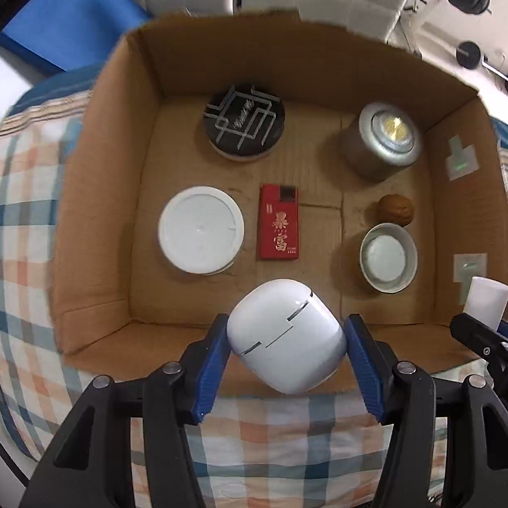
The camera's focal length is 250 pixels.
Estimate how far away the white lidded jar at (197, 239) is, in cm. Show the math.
Real size ≈ 6.8 cm
Endpoints: (185, 272), (216, 188)
Apparent size = √((216 − 185)² + (272 − 188)²) = 90 px
Distance from the camera = focal length × real size ÷ apparent size = 250 × 6.8 ÷ 90 = 18.9 cm
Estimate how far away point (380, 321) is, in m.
0.24
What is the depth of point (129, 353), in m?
0.14
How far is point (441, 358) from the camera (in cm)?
14.9
